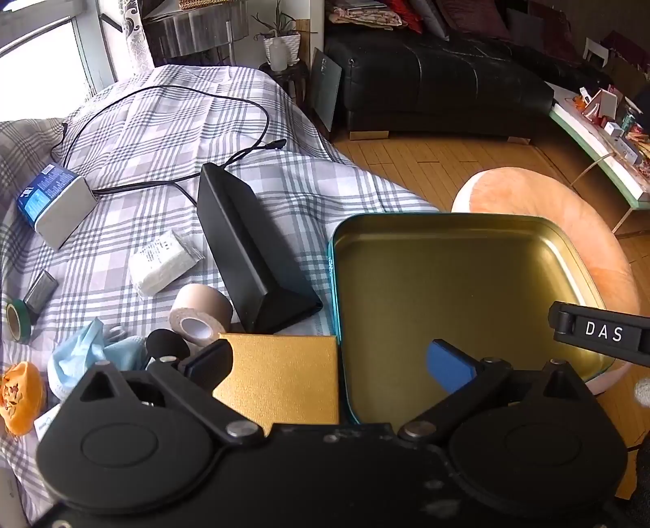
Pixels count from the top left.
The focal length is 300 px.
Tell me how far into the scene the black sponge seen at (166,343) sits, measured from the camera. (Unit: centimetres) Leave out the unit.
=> 19.9
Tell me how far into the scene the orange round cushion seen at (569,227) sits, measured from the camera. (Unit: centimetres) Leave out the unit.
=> 35.9
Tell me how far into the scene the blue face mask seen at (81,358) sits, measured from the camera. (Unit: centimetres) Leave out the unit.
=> 16.0
